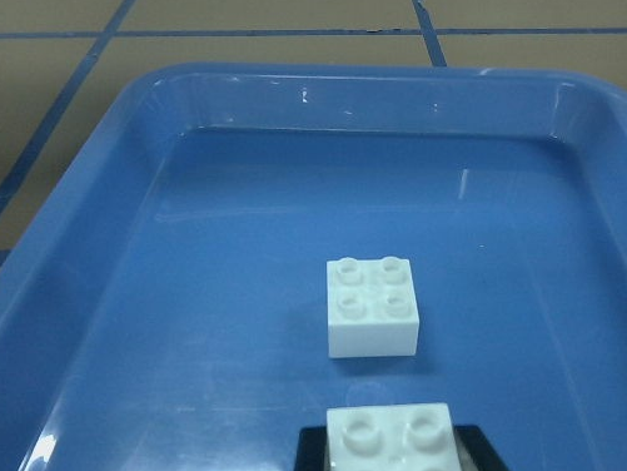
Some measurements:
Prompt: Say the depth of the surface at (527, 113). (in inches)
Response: approximately 12.5 in

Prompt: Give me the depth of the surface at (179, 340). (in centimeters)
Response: approximately 22.5 cm

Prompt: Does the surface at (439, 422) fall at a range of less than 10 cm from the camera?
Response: no

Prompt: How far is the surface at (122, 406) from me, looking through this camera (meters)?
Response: approximately 0.204 m

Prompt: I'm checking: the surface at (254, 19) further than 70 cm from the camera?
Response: no

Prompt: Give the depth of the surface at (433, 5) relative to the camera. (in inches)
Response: approximately 18.8 in

